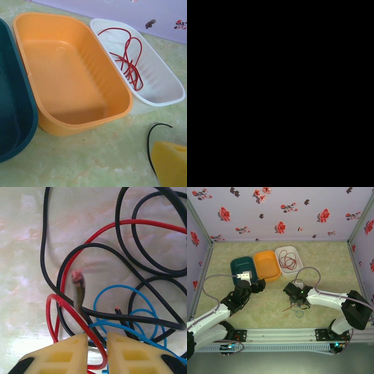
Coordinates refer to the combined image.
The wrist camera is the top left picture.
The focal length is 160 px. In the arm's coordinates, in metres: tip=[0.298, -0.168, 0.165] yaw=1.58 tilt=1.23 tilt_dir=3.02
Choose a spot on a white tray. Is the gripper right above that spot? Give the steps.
White tray: pixel (168, 93)
Where the gripper would land: (31, 181)
Error right in the picture: about 0.268 m
Error up in the picture: about 0.188 m
Picture right, in the arm's axes = (cos(yaw), sin(yaw)) = (cos(1.58), sin(1.58)) = (-0.009, 1.000)
Picture up, in the arm's axes = (-sin(yaw), cos(yaw)) = (-1.000, -0.009)
Move = error right * picture right + error up * picture up = 0.268 * (-0.009, 1.000) + 0.188 * (-1.000, -0.009) = (-0.190, 0.266) m
New position = tip + move = (0.298, -0.168) + (-0.190, 0.266) = (0.108, 0.098) m
Length of the move = sqrt((-0.190)^2 + 0.266^2) = 0.327 m
Lined up (within 0.02 m)? 0.327 >= 0.02, so no
